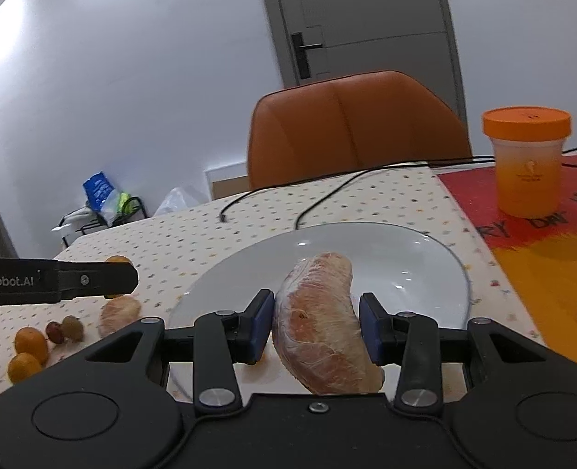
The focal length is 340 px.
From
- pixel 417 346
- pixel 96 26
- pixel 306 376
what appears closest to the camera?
pixel 417 346

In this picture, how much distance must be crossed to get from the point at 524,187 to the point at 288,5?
1566 millimetres

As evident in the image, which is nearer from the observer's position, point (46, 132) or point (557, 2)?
point (557, 2)

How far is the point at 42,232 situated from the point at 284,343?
2885 mm

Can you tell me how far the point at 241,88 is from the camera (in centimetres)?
163.5

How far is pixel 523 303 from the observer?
208 millimetres

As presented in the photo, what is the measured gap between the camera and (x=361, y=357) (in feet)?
0.355

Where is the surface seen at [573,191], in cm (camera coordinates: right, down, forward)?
(34.9, -4.9, 31.7)

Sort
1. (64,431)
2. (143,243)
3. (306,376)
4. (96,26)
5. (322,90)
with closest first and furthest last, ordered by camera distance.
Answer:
(64,431)
(306,376)
(143,243)
(322,90)
(96,26)

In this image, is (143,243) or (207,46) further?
(207,46)

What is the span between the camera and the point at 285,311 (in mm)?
120

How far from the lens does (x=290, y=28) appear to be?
146.9cm

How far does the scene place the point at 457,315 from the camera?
0.175 meters

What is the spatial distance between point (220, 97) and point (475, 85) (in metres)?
1.264

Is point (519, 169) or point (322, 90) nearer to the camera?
point (519, 169)

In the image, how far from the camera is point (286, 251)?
312 millimetres

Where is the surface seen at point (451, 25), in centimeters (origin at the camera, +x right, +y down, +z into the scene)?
(78.5, -102.6, 133.0)

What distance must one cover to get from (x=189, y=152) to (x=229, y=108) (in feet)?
1.098

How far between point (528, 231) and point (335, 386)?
28.8cm

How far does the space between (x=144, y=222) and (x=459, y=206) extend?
534 millimetres

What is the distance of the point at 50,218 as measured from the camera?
215.6 cm

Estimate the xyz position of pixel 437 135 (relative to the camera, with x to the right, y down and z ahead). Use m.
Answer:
(0.313, -0.209, 0.662)

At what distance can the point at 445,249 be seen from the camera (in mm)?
230
